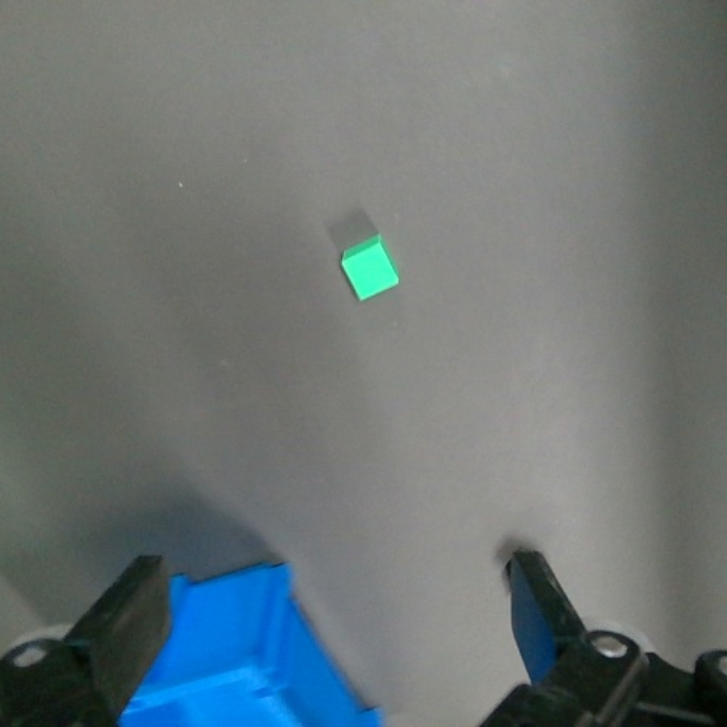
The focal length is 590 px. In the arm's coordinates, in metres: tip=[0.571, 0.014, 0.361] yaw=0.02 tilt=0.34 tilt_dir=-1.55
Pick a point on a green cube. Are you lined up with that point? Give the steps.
Green cube: pixel (368, 265)
Going straight down, the gripper lands at: (364, 269)
Gap right in the picture ~ 0.004 m
Gap up in the picture ~ 0.003 m
Picture right, in the arm's axes = (cos(yaw), sin(yaw)) = (cos(0.02), sin(0.02)) = (1.000, 0.020)
Picture up, in the arm's axes = (-sin(yaw), cos(yaw)) = (-0.020, 1.000)
Move = gap right * picture right + gap up * picture up = 0.004 * (1.000, 0.020) + 0.003 * (-0.020, 1.000) = (0.004, 0.003) m
Goal = tip + move = (0.571, 0.014) + (0.004, 0.003) = (0.575, 0.017) m
Distance to move = sqrt(0.004**2 + 0.003**2) = 0.005 m
Lined up (within 0.02 m)? 0.005 < 0.02, so yes
